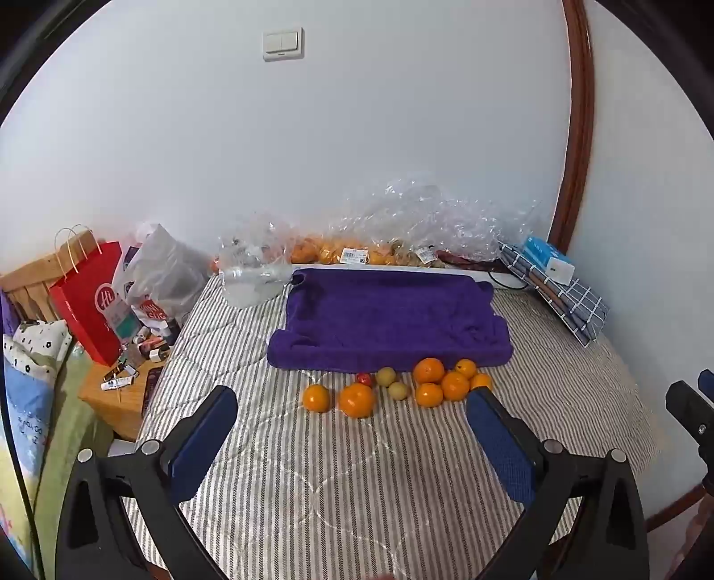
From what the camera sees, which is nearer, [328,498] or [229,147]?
[328,498]

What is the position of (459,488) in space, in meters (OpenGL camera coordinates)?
(0.117, -0.197, -0.239)

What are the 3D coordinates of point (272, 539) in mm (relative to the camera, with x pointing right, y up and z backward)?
(-79, -226, -190)

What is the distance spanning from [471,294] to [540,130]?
536 millimetres

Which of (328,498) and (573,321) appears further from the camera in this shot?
(573,321)

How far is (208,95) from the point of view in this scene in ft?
1.338

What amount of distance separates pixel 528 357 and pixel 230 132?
2.466ft

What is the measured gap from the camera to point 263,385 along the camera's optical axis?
346mm

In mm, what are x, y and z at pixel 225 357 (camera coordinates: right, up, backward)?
(-194, -73, -381)

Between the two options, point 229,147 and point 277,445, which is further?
point 229,147

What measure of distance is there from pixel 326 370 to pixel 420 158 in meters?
0.510

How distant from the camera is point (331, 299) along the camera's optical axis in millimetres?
494

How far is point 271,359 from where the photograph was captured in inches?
14.03

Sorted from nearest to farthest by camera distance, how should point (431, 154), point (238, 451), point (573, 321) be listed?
point (238, 451)
point (573, 321)
point (431, 154)

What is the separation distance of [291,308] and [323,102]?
447 millimetres

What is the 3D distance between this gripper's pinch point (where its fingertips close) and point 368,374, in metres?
0.225

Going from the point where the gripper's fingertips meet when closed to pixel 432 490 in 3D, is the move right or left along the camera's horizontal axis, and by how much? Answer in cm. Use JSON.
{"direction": "right", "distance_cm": 8.6}

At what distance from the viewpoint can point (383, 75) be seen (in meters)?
0.431

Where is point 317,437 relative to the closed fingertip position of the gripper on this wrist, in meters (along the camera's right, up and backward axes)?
(-0.040, -0.113, -0.160)

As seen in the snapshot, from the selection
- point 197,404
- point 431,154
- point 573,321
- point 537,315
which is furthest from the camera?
point 431,154

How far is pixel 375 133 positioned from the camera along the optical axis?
0.514 metres

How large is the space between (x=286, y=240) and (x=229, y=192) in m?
0.216

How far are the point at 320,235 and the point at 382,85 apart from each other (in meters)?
0.388

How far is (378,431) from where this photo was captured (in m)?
0.301

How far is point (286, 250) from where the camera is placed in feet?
1.711

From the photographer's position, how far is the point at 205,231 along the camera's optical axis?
610 mm

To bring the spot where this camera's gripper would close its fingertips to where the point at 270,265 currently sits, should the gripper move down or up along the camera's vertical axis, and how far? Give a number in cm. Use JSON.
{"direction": "up", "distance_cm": 11.3}
